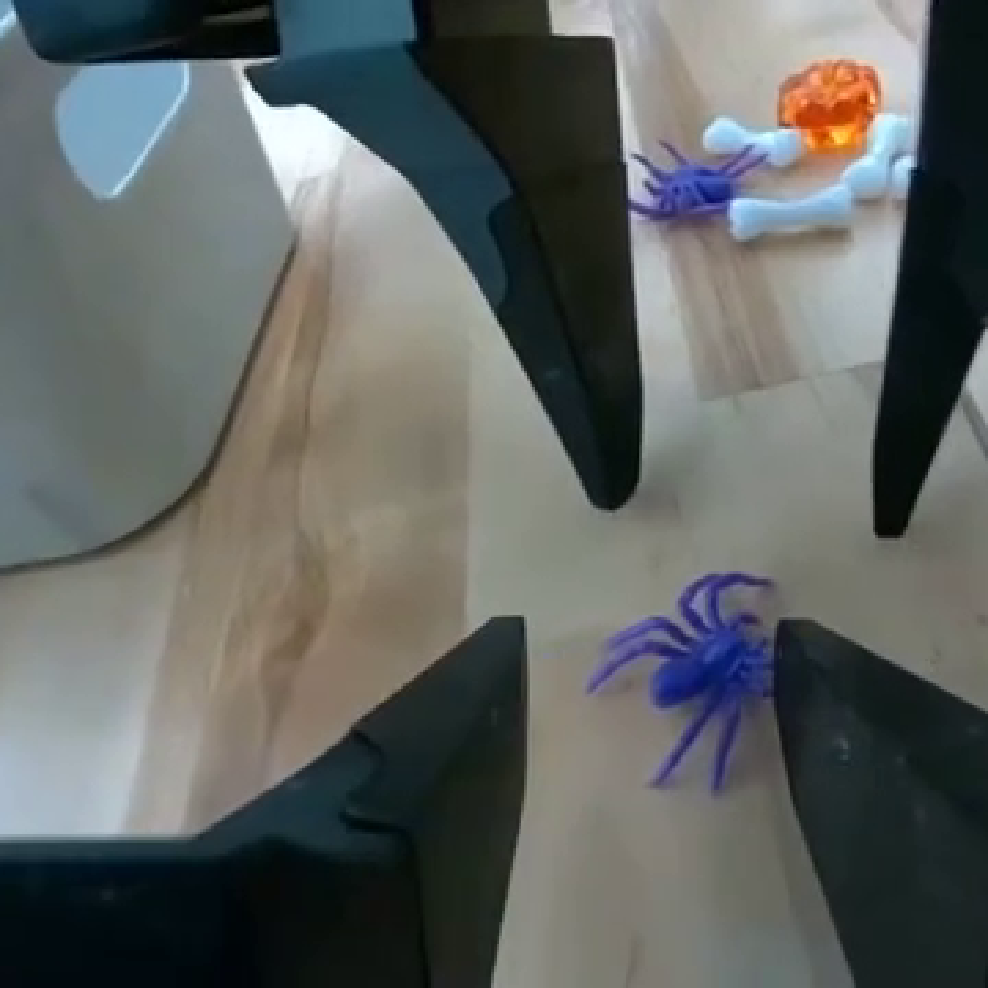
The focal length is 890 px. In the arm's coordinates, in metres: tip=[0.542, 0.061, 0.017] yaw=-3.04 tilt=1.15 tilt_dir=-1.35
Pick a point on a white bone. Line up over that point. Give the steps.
White bone: pixel (819, 209)
Going straight down, the gripper lands at: (680, 726)
Error right in the image ≈ 0.040 m
Error up in the image ≈ 0.108 m
Image right, in the arm's axes = (cos(yaw), sin(yaw)) = (cos(-3.04), sin(-3.04)) = (-0.995, -0.101)
Image up, in the arm's axes = (-sin(yaw), cos(yaw)) = (0.101, -0.995)
Move = error right · image right + error up · image up = 0.040 · (-0.995, -0.101) + 0.108 · (0.101, -0.995) = (-0.029, -0.112) m
Goal = tip + move = (0.542, 0.061) + (-0.029, -0.112) = (0.513, -0.051) m
Distance to move = √((-0.029)² + (-0.112)²) = 0.116 m
Lined up before moving (within 0.02 m)? 0.116 ≥ 0.02, so no
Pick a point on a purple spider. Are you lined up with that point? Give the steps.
Purple spider: pixel (714, 657)
Going straight down, the gripper lands at: (680, 726)
Error right in the image ≈ 0.006 m
Error up in the image ≈ 0.009 m
Image right, in the arm's axes = (cos(yaw), sin(yaw)) = (cos(-3.04), sin(-3.04)) = (-0.995, -0.101)
Image up, in the arm's axes = (-sin(yaw), cos(yaw)) = (0.101, -0.995)
Move = error right · image right + error up · image up = 0.006 · (-0.995, -0.101) + 0.009 · (0.101, -0.995) = (-0.005, -0.010) m
Goal = tip + move = (0.542, 0.061) + (-0.005, -0.010) = (0.537, 0.051) m
Distance to move = √((-0.005)² + (-0.010)²) = 0.011 m
Lined up (within 0.02 m)? 0.011 < 0.02, so yes
